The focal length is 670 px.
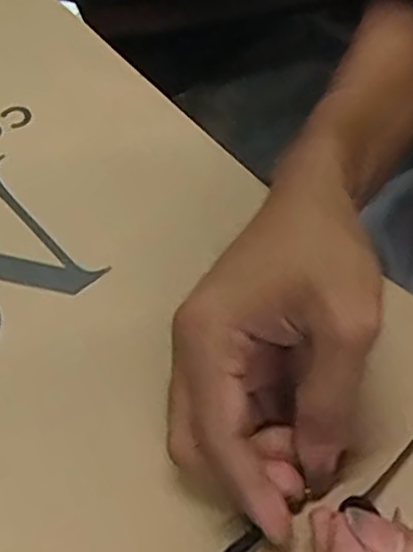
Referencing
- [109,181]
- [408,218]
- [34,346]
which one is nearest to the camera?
[34,346]

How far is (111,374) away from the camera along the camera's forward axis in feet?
1.047

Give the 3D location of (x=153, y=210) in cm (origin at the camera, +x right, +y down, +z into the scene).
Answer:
(-2.8, -3.6, 36.0)

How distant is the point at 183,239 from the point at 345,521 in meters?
0.158

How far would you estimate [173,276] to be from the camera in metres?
0.342

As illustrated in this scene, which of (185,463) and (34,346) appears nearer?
(185,463)

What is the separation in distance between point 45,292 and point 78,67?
0.582 ft

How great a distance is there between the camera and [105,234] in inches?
13.88

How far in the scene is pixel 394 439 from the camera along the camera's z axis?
303mm

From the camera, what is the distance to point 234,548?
10.82 inches

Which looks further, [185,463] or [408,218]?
[408,218]

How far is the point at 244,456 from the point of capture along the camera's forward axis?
26.1 cm

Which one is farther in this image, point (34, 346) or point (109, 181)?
point (109, 181)

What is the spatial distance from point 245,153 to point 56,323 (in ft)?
3.786

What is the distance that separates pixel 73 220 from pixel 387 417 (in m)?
0.179

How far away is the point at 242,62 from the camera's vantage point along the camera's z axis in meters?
1.447

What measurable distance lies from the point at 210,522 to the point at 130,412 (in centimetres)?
5.6

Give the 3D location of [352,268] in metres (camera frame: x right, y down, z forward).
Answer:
(0.056, -0.004, 0.263)

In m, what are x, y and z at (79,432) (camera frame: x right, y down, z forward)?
(-0.054, 0.065, 0.305)

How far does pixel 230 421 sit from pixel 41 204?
6.48 inches

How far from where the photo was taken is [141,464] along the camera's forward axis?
0.984 feet

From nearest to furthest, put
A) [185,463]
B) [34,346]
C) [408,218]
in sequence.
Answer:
[185,463] < [34,346] < [408,218]

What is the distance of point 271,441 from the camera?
0.293 metres
